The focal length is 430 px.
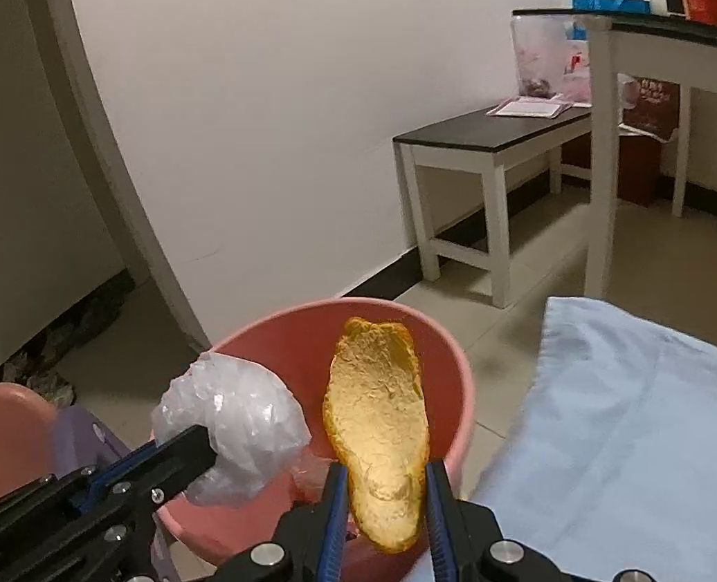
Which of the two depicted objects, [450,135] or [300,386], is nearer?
[300,386]

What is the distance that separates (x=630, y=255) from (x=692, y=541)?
130.2cm

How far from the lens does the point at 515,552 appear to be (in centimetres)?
6.7

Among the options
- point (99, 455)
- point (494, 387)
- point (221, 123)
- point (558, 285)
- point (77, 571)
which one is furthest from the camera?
point (558, 285)

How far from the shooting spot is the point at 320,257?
1041 millimetres

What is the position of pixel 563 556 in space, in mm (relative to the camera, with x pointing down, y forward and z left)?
(131, 166, -104)

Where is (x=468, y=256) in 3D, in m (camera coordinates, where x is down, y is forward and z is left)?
(-0.098, 1.129, -0.296)

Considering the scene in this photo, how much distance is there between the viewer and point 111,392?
3.933 ft

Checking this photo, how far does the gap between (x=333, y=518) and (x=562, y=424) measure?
0.632 feet

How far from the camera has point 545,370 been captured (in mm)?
276

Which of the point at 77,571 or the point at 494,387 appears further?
the point at 494,387

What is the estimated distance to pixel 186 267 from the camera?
0.824 meters

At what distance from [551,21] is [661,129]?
587 mm

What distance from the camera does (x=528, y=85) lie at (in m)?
1.372

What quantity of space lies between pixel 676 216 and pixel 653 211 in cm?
10.1

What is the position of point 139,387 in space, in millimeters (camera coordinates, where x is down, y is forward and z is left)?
(273, 1187, 693)

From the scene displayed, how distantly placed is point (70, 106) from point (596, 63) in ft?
6.056

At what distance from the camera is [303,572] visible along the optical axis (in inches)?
2.72

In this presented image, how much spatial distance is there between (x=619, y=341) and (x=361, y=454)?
0.775ft

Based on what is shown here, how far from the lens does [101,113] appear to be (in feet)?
2.121

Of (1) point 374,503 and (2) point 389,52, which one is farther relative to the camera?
(2) point 389,52

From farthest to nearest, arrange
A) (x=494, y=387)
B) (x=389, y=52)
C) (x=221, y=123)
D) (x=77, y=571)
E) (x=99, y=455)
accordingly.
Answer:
(x=389, y=52) > (x=494, y=387) > (x=221, y=123) > (x=99, y=455) > (x=77, y=571)

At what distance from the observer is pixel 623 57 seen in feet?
1.667
